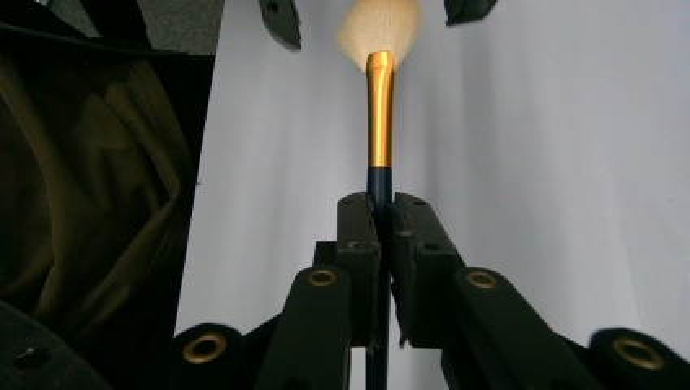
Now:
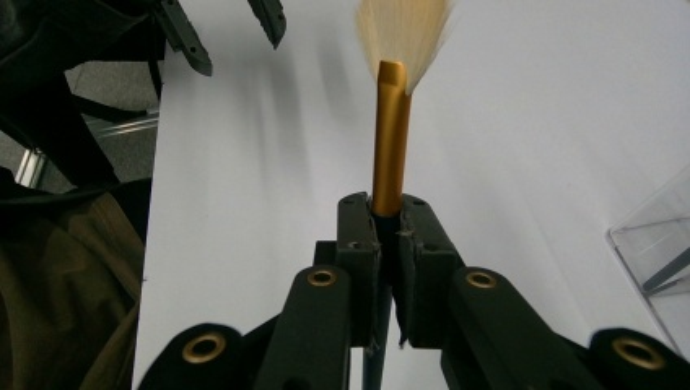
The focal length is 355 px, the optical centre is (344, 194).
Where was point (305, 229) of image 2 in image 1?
hidden
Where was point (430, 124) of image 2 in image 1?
[539, 94]
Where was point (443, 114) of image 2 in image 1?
[556, 86]
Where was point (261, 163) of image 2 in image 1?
[341, 86]
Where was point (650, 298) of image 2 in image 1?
out of view
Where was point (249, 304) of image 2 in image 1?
[308, 244]
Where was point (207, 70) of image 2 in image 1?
moved
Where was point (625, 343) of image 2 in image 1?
on the gripper
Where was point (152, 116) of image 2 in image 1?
out of view
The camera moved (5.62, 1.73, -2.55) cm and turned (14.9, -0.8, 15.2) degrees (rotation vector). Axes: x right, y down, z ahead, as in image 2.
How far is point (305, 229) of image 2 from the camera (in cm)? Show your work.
Match in image 1: hidden, so can't triangulate
Depth by eye ≈ 24.4 cm
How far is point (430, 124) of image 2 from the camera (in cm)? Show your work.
Match in image 1: (539, 94)
Lens distortion: small
Corrected for the turn = (539, 94) rotated by (-14.9, 0.8, -15.2) degrees = (515, 142)
Disparity in x = 515 - 430 = 85 px
Pixels from centre = 515 - 344 = 171 px
Depth = (focal length * move right - pixels from centre * move ahead) / disparity = (355 * 5.62 - 171 * (-2.55)) / 85 = (1995.1 - (-436.05)) / 85 = 2431.15 / 85 = 28.6 cm
